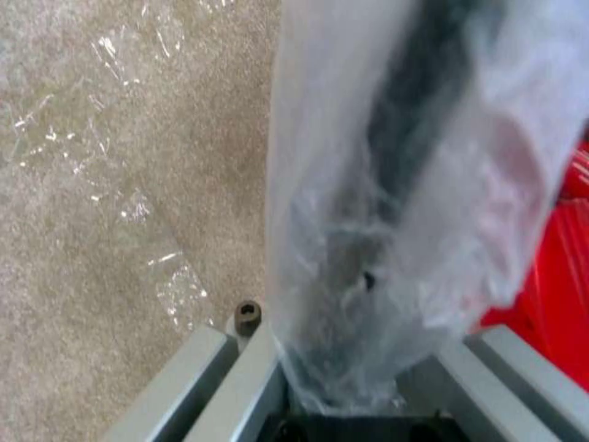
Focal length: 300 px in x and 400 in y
Operator: does the spot at <232, 241> exceed 40cm in distance from the camera
Robot: no
Operator: Is the spot at <38, 332> more than 15cm from where the picture was taken?
Robot: yes
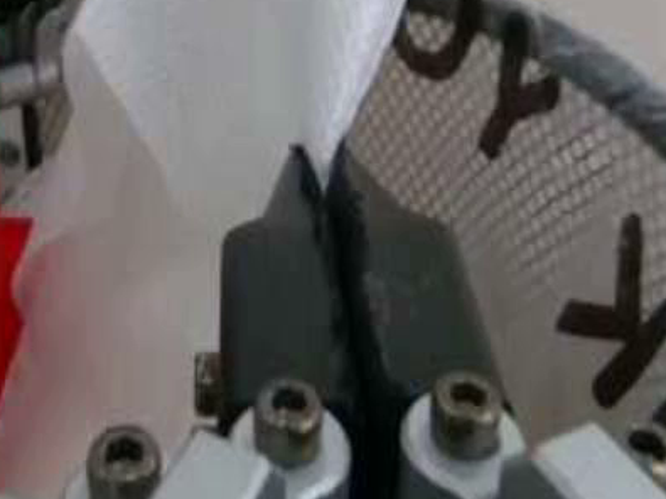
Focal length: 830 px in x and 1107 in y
Operator: does the spot at <137, 162> exceed 8cm in distance from the camera
Robot: yes
Operator: Is the spot at <267, 37> more than 30cm from where the picture was taken?
Robot: no
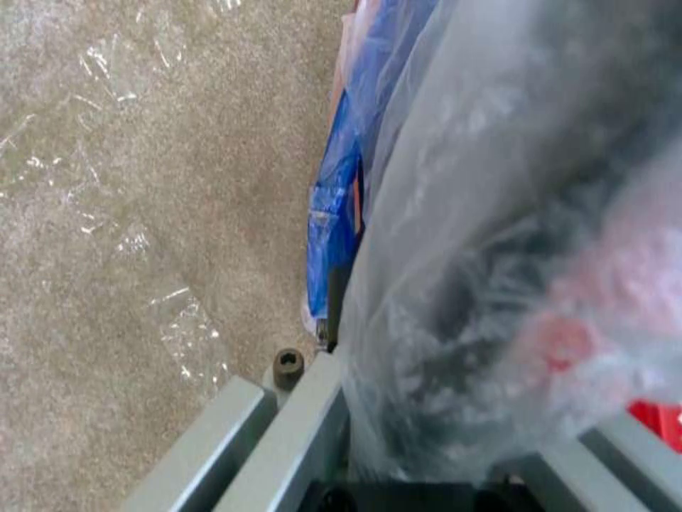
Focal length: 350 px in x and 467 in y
Operator: does the spot at <59, 266> exceed 60cm in distance from the camera
Robot: no
Operator: Is the spot at <146, 370> more than 15cm from where the picture was taken?
Robot: yes
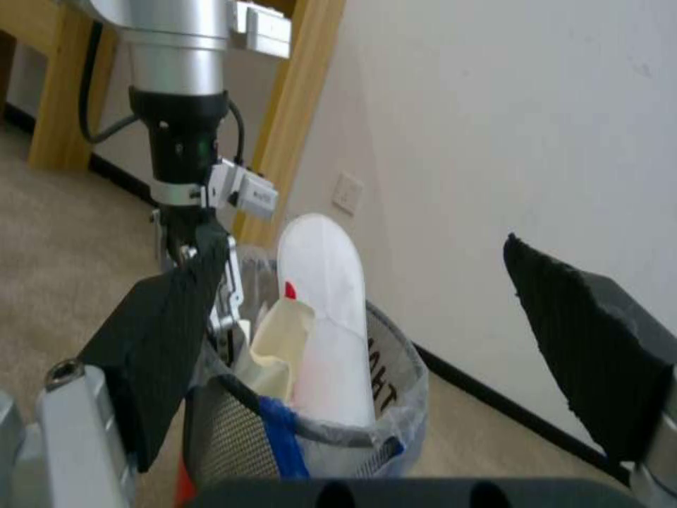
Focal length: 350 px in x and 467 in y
Operator: does the spot at <440, 304> exceed 59cm in distance from the camera
Robot: yes
Operator: Is the spot at <5, 216> more than 50cm from where the picture was taken?
Robot: yes
